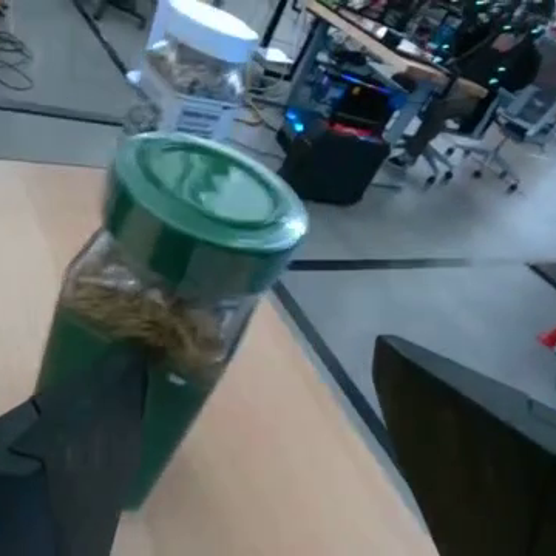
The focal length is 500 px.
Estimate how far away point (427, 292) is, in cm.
233.4
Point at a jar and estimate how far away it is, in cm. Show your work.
Pixel: (192, 87)
Edge pixels: (143, 62), (243, 86)
Span in the image = √((243 − 143)² + (86 − 62)²) = 103 px
True span ≈ 5.4 cm
Depth = focal length × true span ÷ span in the image = 500 × 5.4 ÷ 103 = 26.2 cm
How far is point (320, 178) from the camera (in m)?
2.580
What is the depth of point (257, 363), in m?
0.228
